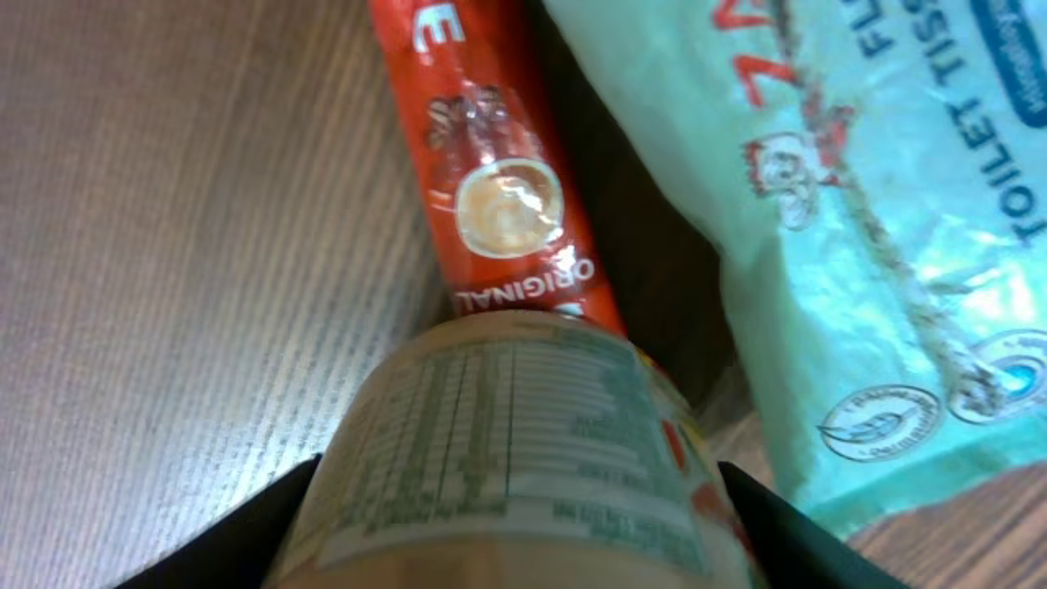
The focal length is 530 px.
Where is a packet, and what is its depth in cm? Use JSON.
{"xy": [503, 206], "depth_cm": 8.9}
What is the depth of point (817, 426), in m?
0.078
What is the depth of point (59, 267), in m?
0.114
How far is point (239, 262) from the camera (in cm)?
10.9
